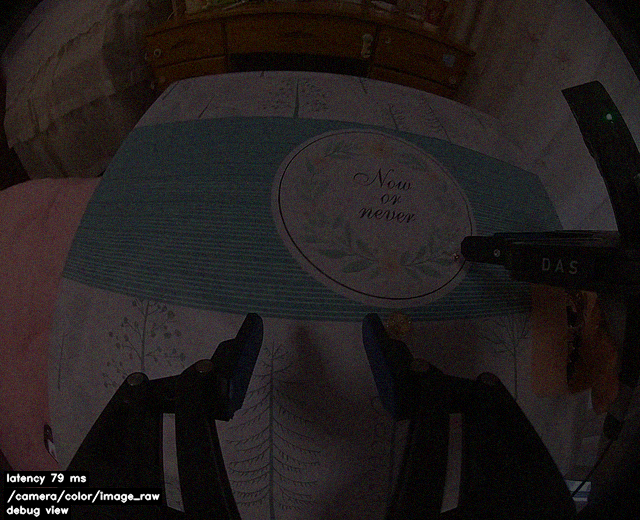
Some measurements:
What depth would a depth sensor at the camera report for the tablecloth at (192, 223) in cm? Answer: 19.2 centimeters.
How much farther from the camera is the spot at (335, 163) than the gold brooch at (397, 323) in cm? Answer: 6.9 centimeters.
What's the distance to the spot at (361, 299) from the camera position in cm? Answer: 17.4 centimeters.
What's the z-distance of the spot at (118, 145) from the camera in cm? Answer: 78.7 centimeters.
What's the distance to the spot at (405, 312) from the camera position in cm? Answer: 17.1 centimeters.
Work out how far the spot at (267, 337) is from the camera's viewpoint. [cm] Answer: 15.8 centimeters.
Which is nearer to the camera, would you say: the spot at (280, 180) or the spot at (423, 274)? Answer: The spot at (423, 274).
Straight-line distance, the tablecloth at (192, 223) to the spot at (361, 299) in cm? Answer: 15.2 centimeters.
